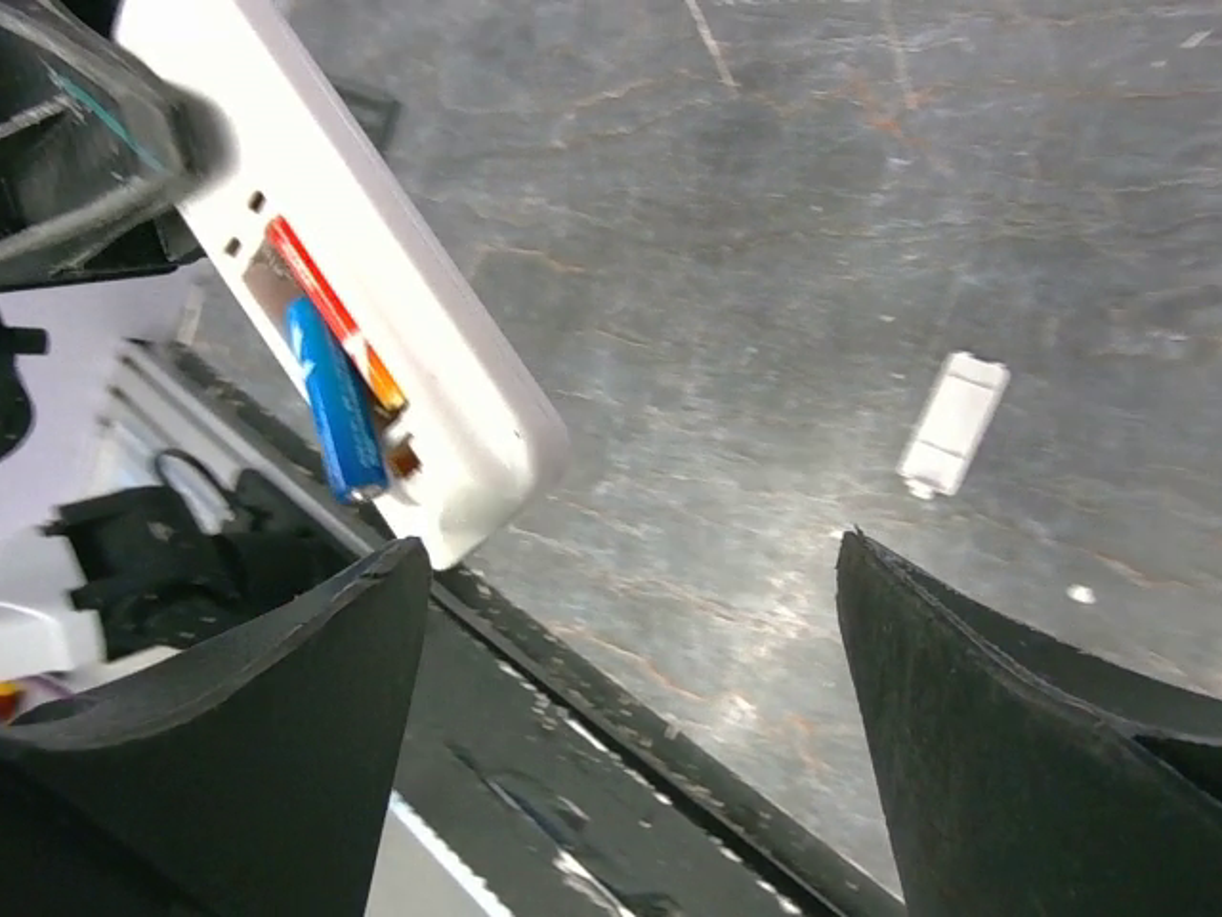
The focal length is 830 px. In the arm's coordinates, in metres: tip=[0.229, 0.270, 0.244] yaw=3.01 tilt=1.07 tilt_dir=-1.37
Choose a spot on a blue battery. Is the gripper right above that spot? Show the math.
Blue battery: pixel (335, 386)
Spot straight below the gripper: (923, 543)
Offset right in the image ≈ -0.051 m
Offset up in the image ≈ 0.032 m
Image right, in the arm's axes = (cos(yaw), sin(yaw)) = (cos(3.01), sin(3.01)) = (-0.991, 0.131)
Image up, in the arm's axes = (-sin(yaw), cos(yaw)) = (-0.131, -0.991)
Move = offset right × image right + offset up × image up = -0.051 × (-0.991, 0.131) + 0.032 × (-0.131, -0.991) = (0.046, -0.038) m
Goal = tip + move = (0.229, 0.270) + (0.046, -0.038) = (0.275, 0.232) m
Length of the move = √(0.046² + (-0.038)²) = 0.060 m
Lined up (within 0.02 m)? 0.060 ≥ 0.02, so no
